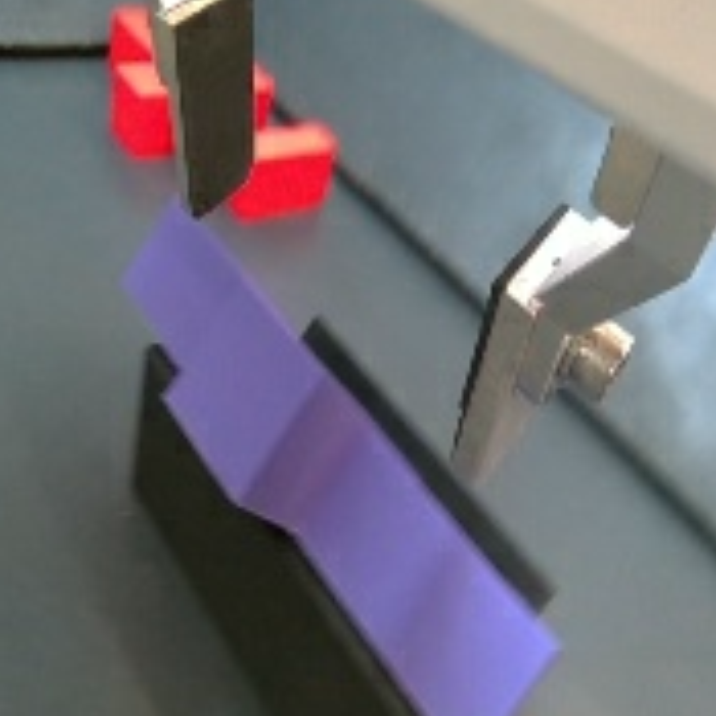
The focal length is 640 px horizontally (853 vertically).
> Say the depth of the fixture located at <267, 615>.
Roughly 17.9 cm from the viewpoint.
> How do the point at <92, 177> and the point at <145, 587> compare, which is closer to the camera?
Looks like the point at <145, 587>.
> Please verify whether the lens is less than 20 cm from the point at <591, 177>. Write 1 for yes and 0 for no.
0
> What depth does the camera see the point at <705, 329> at?
About 35.0 cm.
> Does the point at <312, 468> fall at a range of less than 10 cm from the camera? Write 1 for yes and 0 for no.
0
> Would the point at <227, 2> be farther from the viewpoint than the point at <55, 366>? Write 1 for yes and 0 for no.
0
